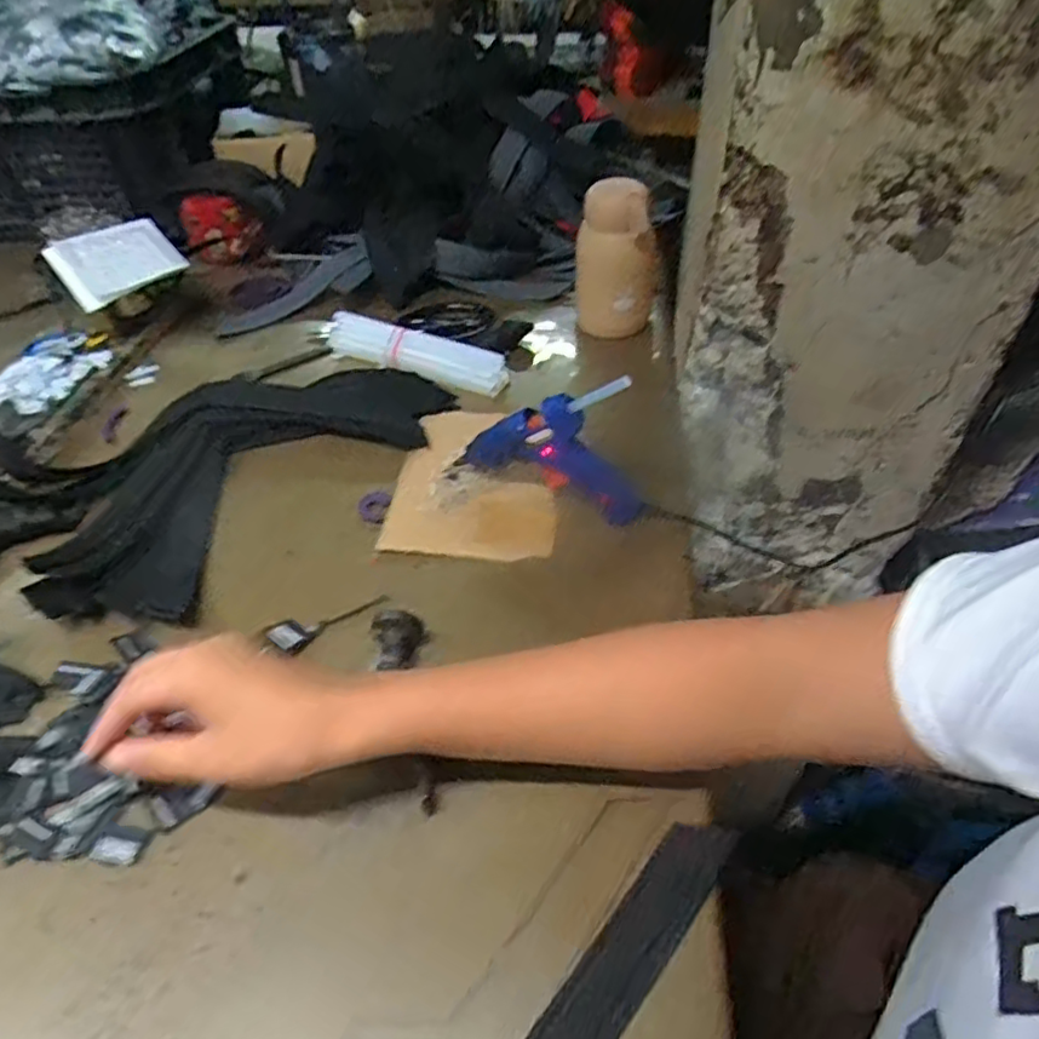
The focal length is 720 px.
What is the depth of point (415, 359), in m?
0.68
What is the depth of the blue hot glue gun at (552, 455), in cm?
52.7
